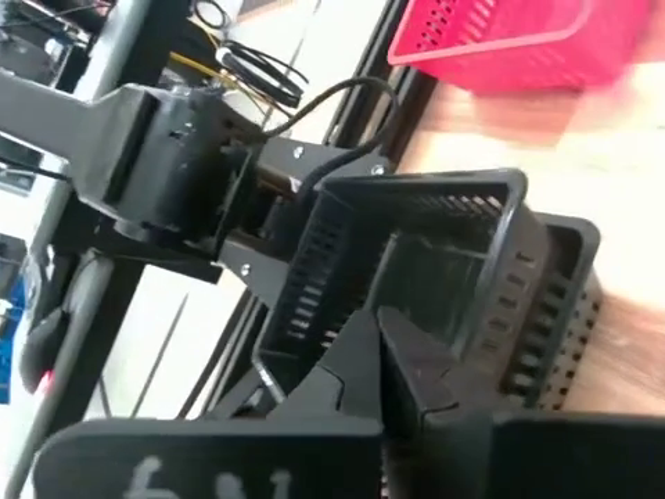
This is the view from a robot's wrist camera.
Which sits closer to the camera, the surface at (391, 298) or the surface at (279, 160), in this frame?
surface at (391, 298)

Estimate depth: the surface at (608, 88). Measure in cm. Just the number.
21.4

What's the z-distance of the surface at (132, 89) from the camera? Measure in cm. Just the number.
23.0

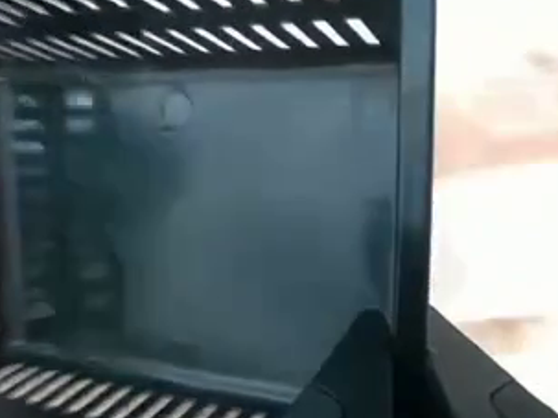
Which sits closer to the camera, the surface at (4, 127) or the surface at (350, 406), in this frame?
surface at (350, 406)

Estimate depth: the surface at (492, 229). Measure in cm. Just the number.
18.2

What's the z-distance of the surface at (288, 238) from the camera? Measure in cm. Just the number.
16.6

